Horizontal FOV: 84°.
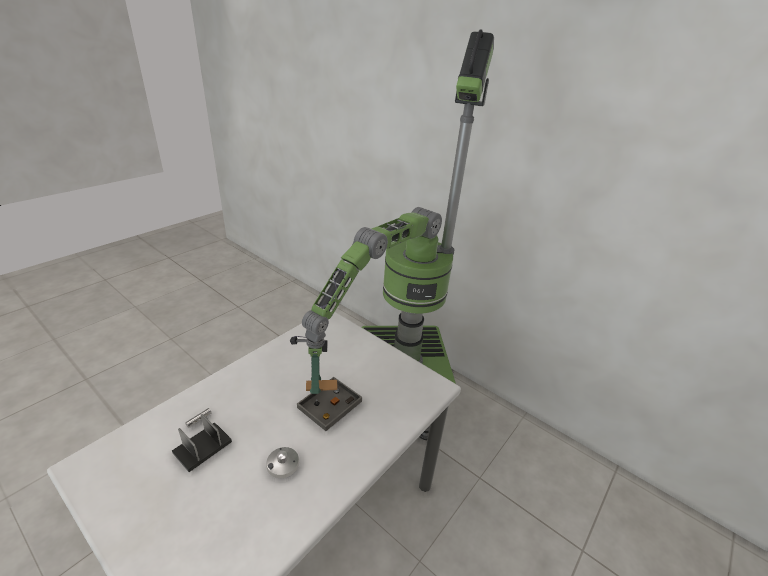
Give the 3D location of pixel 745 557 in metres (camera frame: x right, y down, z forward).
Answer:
(1.876, 1.398, 2.203)

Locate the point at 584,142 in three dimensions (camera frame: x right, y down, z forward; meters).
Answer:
(0.963, -0.699, 2.039)

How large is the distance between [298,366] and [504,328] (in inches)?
55.47

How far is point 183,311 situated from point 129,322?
40.4 cm

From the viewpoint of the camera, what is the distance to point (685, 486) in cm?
238.4

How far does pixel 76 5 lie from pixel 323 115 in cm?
411.3

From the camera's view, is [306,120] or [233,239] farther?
[233,239]

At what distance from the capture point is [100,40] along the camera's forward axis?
17.005ft

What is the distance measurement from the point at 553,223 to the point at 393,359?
1131 millimetres

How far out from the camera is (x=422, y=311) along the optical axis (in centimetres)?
213.1

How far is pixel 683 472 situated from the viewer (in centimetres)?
236.0

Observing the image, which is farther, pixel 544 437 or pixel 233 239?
pixel 233 239

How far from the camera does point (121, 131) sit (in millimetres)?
5744

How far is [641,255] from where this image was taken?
207.0cm

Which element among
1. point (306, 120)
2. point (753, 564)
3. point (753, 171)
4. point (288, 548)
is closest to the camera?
point (288, 548)

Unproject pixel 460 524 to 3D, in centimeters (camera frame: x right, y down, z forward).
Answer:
(40.5, 125.3, 224.9)

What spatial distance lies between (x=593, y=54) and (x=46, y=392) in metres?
3.708

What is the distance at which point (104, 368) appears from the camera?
9.871 feet

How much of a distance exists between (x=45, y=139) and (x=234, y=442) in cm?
551.6

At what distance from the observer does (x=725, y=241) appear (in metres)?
1.833

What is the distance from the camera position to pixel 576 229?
87.53 inches

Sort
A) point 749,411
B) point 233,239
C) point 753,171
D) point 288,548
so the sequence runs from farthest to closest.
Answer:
point 233,239
point 749,411
point 753,171
point 288,548

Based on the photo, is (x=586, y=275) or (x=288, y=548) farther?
(x=586, y=275)
